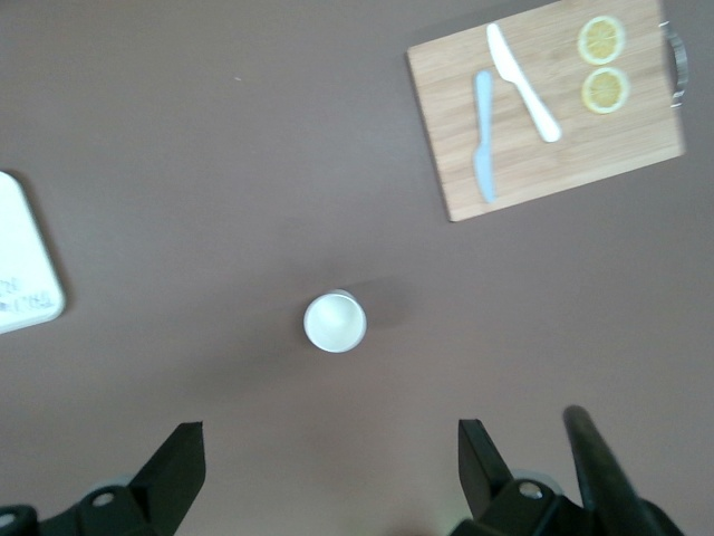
What forward advance puts the fingertips level with the cup (metres)? Format: JSON
Answer: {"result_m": 0.405}
